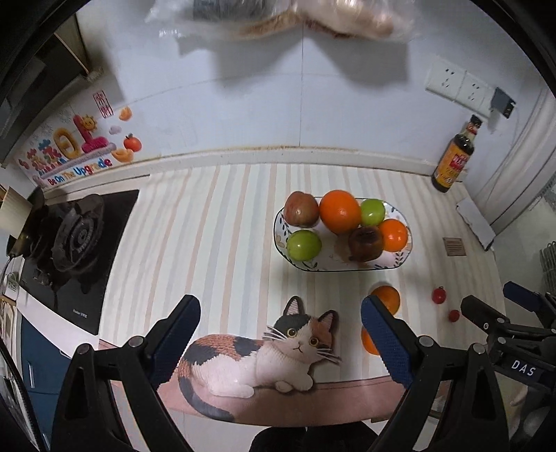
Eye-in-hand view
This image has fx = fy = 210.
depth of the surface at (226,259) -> 0.386 metres
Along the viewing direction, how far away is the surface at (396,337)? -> 0.071 metres
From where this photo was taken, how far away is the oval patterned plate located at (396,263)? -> 0.347 metres
